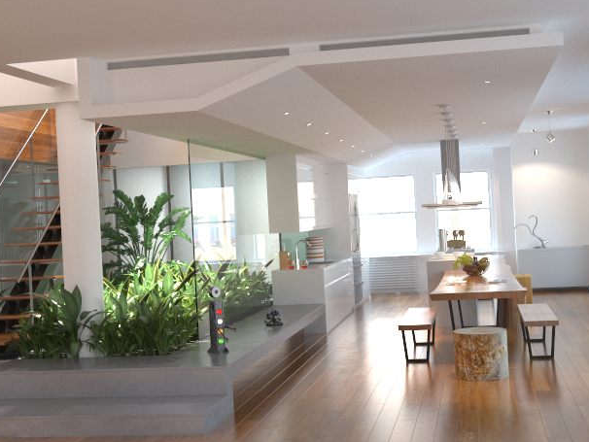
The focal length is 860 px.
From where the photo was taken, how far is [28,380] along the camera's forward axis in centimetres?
697

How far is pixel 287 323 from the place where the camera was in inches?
355

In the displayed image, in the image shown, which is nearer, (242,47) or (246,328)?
(242,47)

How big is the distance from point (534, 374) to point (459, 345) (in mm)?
714

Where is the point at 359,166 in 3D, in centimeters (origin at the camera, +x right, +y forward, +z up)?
(109, 1443, 92)

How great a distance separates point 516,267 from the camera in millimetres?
15135

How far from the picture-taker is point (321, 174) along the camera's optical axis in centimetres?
1263

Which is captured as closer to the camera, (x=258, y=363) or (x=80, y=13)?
(x=80, y=13)

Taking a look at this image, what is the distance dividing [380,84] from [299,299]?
4.54 meters

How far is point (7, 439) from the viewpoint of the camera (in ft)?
20.7

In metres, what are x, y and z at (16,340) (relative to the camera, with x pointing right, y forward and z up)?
(-2.46, 7.83, -1.06)

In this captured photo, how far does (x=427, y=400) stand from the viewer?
6664mm

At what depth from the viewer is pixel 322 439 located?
18.8 feet

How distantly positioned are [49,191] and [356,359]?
4384mm

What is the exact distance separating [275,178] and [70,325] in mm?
4176

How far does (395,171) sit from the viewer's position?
1573 centimetres

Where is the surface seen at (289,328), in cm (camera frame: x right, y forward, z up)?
(-5, 879, -110)

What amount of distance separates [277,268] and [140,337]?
414cm

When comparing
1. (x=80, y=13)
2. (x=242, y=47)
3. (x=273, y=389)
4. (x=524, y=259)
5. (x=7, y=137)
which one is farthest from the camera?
(x=524, y=259)

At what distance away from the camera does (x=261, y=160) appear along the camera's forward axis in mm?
10857

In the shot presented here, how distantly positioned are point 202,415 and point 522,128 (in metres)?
9.18

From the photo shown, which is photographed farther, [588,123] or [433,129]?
[588,123]

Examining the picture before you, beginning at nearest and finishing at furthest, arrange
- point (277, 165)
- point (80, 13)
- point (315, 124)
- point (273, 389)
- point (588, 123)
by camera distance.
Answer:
point (80, 13), point (273, 389), point (315, 124), point (277, 165), point (588, 123)
